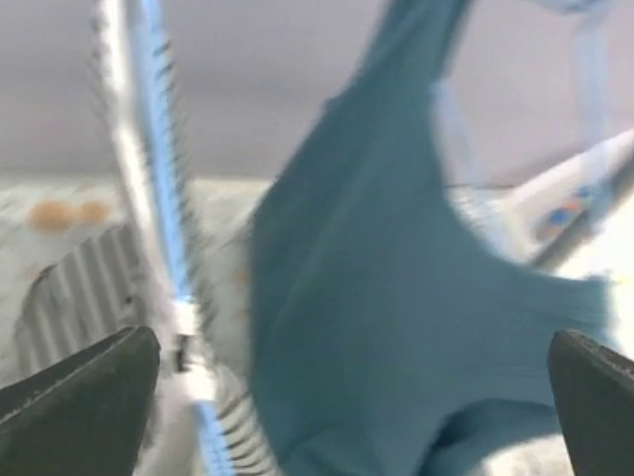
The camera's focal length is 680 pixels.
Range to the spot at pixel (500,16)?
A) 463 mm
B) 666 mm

B

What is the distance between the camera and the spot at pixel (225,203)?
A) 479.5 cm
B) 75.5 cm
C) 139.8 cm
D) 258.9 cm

B

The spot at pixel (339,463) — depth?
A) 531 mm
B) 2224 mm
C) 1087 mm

A

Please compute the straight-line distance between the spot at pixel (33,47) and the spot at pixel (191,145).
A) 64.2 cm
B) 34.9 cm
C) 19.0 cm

C

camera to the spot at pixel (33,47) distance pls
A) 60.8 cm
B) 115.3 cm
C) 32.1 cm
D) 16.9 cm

A

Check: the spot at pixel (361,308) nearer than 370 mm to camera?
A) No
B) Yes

A

